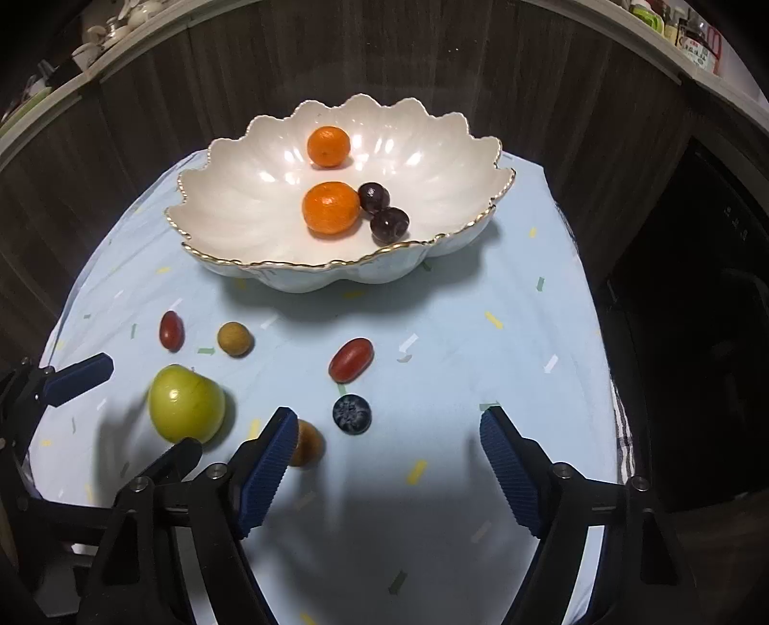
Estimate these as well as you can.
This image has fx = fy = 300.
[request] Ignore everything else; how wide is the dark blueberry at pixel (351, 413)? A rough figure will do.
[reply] 0.02 m
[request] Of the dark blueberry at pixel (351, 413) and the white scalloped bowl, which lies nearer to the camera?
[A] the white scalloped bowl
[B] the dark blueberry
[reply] B
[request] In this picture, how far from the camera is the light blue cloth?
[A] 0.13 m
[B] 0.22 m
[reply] A
